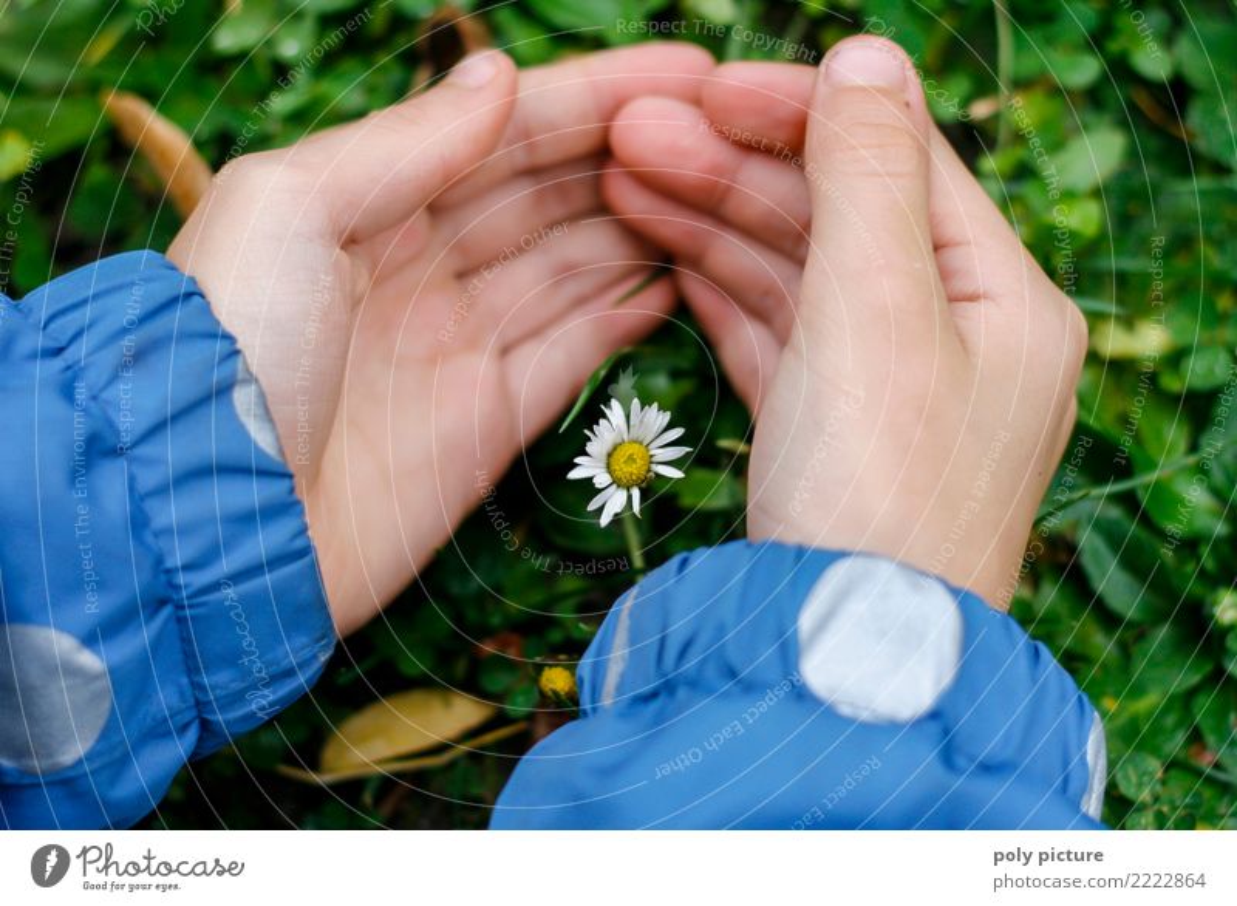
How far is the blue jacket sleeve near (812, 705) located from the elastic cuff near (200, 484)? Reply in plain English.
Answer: ~11.7 cm
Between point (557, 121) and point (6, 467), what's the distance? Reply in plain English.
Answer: Around 13.3 cm.
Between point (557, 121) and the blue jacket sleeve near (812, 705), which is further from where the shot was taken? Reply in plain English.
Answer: Point (557, 121).
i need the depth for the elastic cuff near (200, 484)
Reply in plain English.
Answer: Its depth is about 31.9 cm.
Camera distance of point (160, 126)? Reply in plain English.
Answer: About 38.2 cm.
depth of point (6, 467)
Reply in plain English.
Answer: The depth is 30.9 cm.
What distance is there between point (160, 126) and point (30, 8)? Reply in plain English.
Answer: ~3.7 cm
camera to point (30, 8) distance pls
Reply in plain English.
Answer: Looks like 37.9 cm.
